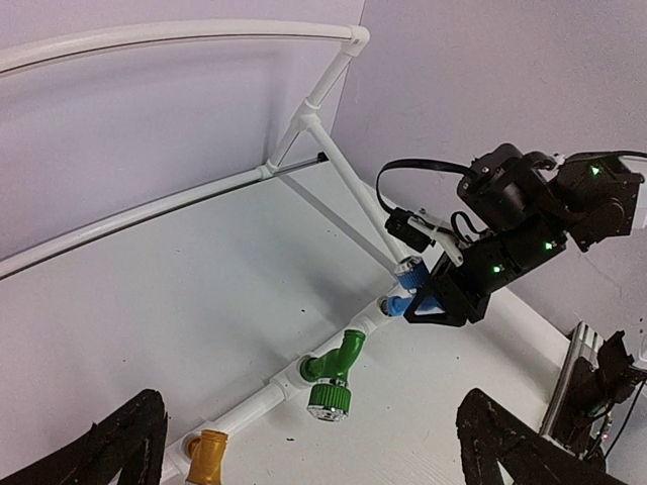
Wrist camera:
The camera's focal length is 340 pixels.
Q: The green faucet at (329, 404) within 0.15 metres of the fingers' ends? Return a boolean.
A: False
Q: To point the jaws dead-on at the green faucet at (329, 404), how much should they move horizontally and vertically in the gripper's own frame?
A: Right: 0.012 metres, then down: 0.167 metres
